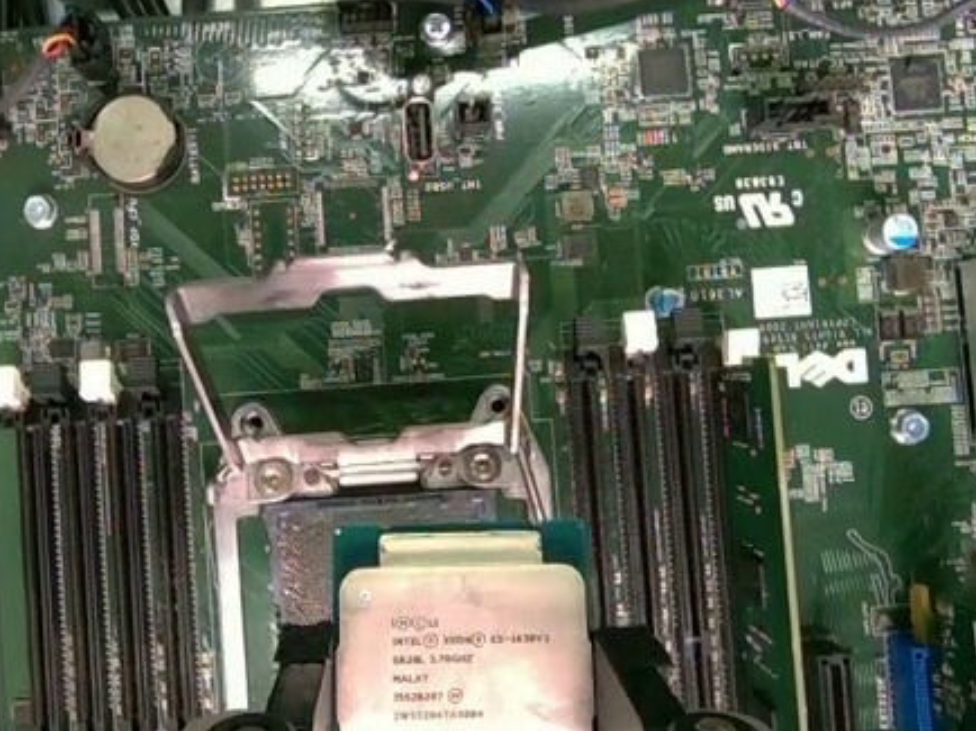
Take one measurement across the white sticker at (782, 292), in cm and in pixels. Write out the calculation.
Physical size ≈ 1.2 cm
Endpoints: (754, 295), (808, 290)
Size in the image = √((808 − 754)² + (295 − 290)²) = 54 px
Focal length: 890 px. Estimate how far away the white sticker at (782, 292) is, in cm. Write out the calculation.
Distance from the camera = focal length × physical size / size in the image = 890 × 1.2 / 54 = 19.8 cm
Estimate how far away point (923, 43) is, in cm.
20.5
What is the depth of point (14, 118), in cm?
20.7
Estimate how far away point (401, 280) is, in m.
0.203
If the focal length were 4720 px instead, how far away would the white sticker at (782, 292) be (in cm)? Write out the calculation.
Distance from the camera = focal length × physical size / size in the image = 4720 × 1.2 / 54 = 104.9 cm
